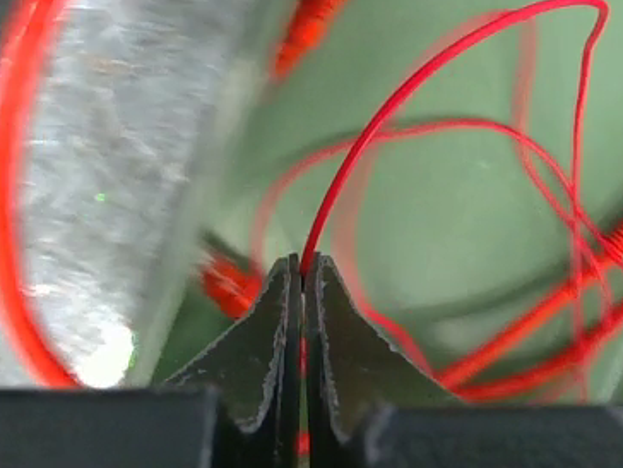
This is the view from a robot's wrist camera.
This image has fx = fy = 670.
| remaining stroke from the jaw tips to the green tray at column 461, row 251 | 49 mm. |
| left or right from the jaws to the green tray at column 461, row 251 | Right. |
